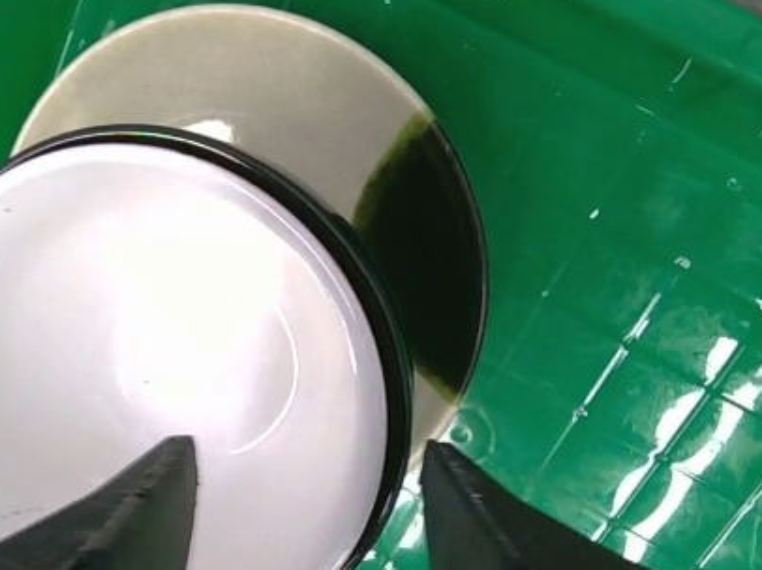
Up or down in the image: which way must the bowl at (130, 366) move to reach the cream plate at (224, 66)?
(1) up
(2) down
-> (1) up
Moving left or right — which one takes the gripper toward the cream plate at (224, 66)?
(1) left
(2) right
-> (1) left
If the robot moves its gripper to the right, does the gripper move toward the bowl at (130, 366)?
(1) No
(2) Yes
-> (1) No
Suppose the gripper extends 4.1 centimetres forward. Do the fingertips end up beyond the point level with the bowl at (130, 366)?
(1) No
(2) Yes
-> (2) Yes
